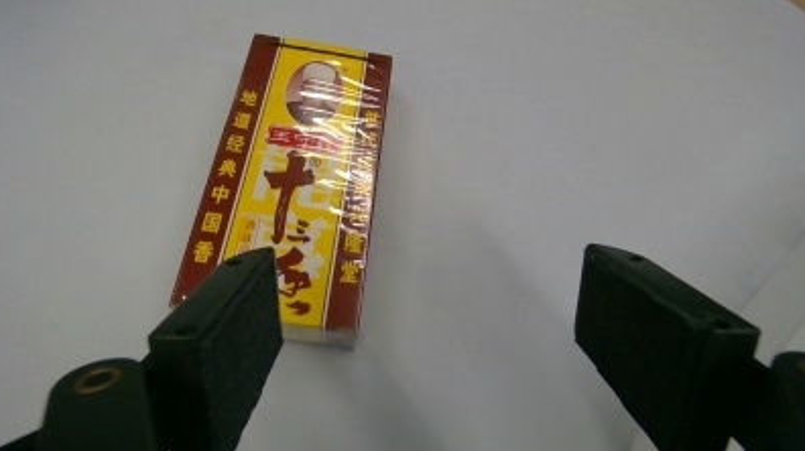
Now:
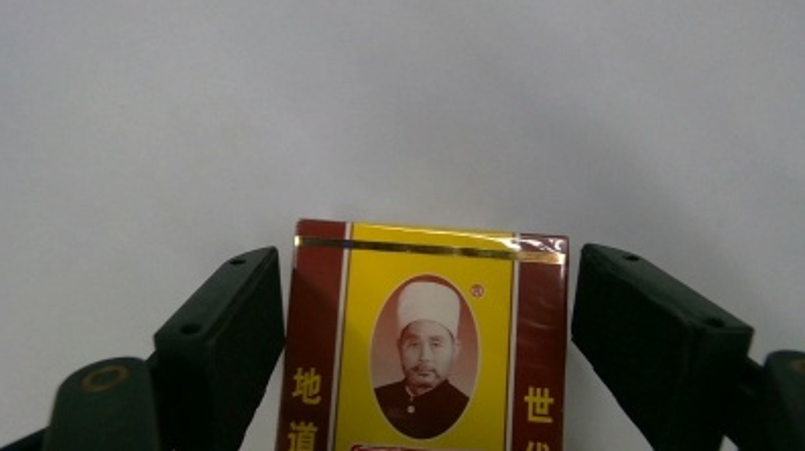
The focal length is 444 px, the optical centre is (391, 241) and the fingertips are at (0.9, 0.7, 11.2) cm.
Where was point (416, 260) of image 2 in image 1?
[315, 55]
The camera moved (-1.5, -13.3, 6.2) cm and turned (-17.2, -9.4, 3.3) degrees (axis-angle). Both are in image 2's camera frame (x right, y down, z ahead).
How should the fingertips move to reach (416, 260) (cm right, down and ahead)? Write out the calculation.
Same point in image 1: (315, 55)
Lens distortion: small
With the camera's turn undone = (315, 55) rotated by (17.2, 9.4, -3.3) degrees = (365, -121)
Parallax in y = -121 − 260 = -381 px
Pixels from centre = -121 − 241 = -362 px
Depth = (focal length × move down − pixels from centre × move ahead) ÷ parallax = (444 × (-13.3) − (-362) × 6.2) ÷ (-381) = (-5905.2 − (-2244.4)) ÷ (-381) = -3660.8 ÷ (-381) = 9.6 cm
Right of the camera = (x − centre x) × depth ÷ focal length = (416 − 391) × 9.6 ÷ 444 = 0.5 cm
Down from the camera = (y − centre y) × depth ÷ focal length = (260 − 241) × 9.6 ÷ 444 = 0.4 cm
Offset = (right, down, depth) − fingertips = (0.5, 0.4, 9.6) − (0.9, 0.7, 11.2) = (-0.4, -0.3, -1.6) cm
Between the fingers? yes
